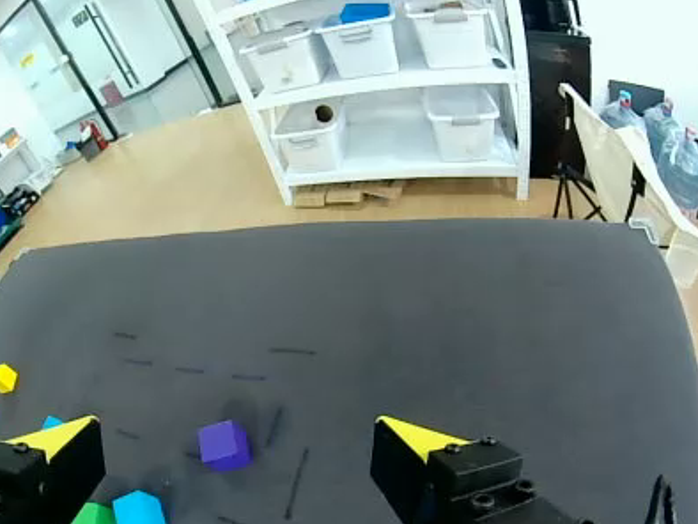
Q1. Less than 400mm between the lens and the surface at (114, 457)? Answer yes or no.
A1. yes

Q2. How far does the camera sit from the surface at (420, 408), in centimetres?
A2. 27.2cm

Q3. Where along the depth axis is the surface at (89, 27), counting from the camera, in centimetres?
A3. 284.3cm

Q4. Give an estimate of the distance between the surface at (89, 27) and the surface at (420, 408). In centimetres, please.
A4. 472.2cm

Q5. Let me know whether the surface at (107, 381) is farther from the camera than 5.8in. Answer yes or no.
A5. yes

